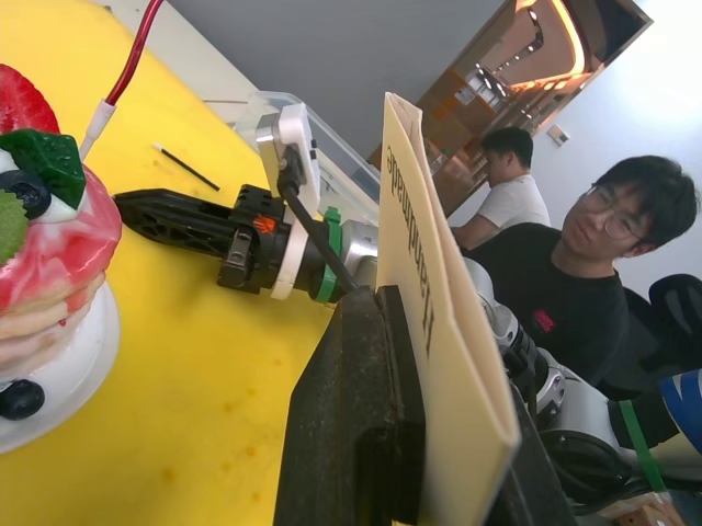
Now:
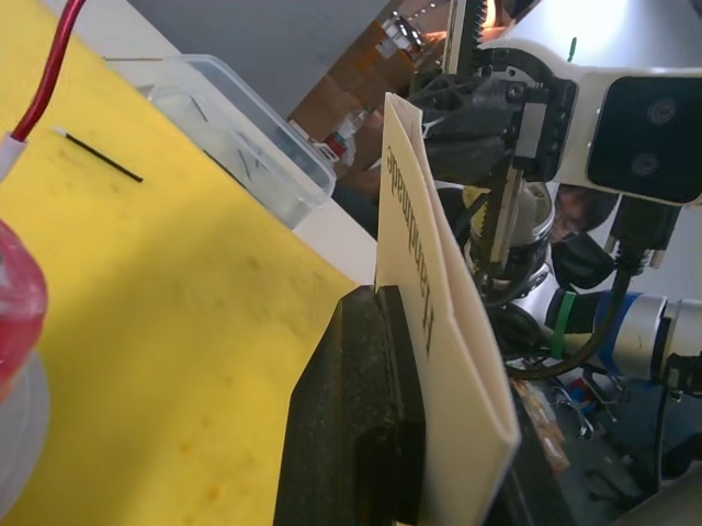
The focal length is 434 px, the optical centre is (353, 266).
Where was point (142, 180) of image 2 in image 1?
[219, 189]
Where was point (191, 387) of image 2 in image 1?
[241, 357]
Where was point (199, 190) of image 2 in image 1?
hidden
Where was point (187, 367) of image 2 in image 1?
[239, 341]
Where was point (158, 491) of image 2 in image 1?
[199, 434]
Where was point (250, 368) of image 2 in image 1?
[298, 353]
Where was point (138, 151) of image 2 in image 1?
[219, 167]
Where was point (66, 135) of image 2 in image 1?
[161, 149]
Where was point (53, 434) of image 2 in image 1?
[119, 367]
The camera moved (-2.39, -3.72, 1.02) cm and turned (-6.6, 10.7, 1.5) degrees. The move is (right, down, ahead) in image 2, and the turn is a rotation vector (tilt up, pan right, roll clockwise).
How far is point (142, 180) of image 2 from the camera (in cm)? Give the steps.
In image 1: (219, 189)
Lens distortion: small
Corrected for the turn = (219, 189) rotated by (6.6, -10.7, -1.5) degrees = (115, 132)
Disparity in y = 132 - 180 = -48 px
Pixels from centre = 132 - 266 = -134 px
Depth = (focal length · move down - pixels from centre · move ahead) / disparity = (434 · (-3.72) - (-134) · 1.02) / (-48) = (-1614.48 - (-136.68)) / (-48) = -1477.8 / (-48) = 30.8 cm
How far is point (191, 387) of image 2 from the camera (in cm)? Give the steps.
In image 1: (241, 357)
Lens distortion: small
Corrected for the turn = (241, 357) rotated by (6.6, -10.7, -1.5) degrees = (154, 314)
Disparity in y = 314 - 387 = -73 px
Pixels from centre = 314 - 266 = 48 px
Depth = (focal length · move down - pixels from centre · move ahead) / disparity = (434 · (-3.72) - 48 · 1.02) / (-73) = (-1614.48 - 48.96) / (-73) = -1663.44 / (-73) = 22.8 cm
